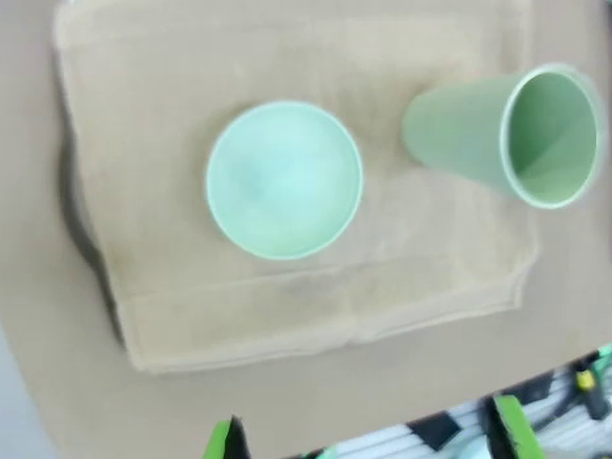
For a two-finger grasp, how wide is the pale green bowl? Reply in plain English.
Side to side, the width of the pale green bowl is about 4.9in.
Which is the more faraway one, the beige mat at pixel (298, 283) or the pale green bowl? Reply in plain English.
In terms of distance to the camera, between the beige mat and the pale green bowl the larger belongs to the beige mat.
